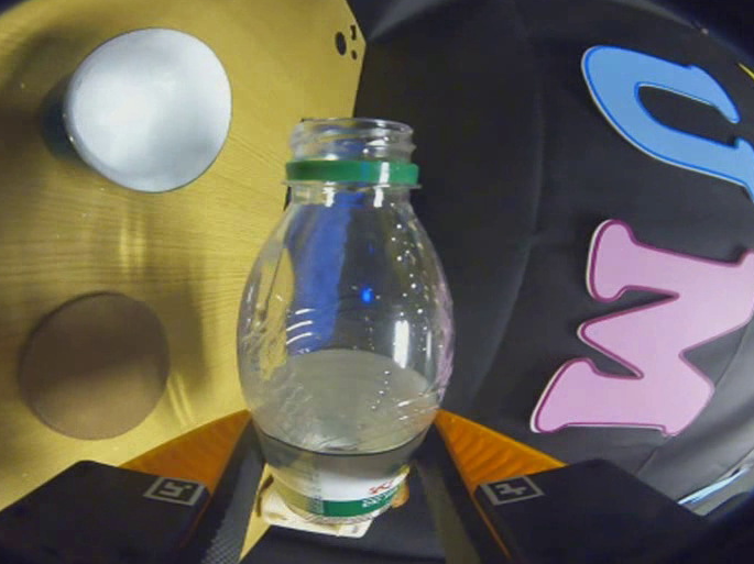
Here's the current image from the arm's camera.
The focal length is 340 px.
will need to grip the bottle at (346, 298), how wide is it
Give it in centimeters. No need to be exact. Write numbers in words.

six centimetres

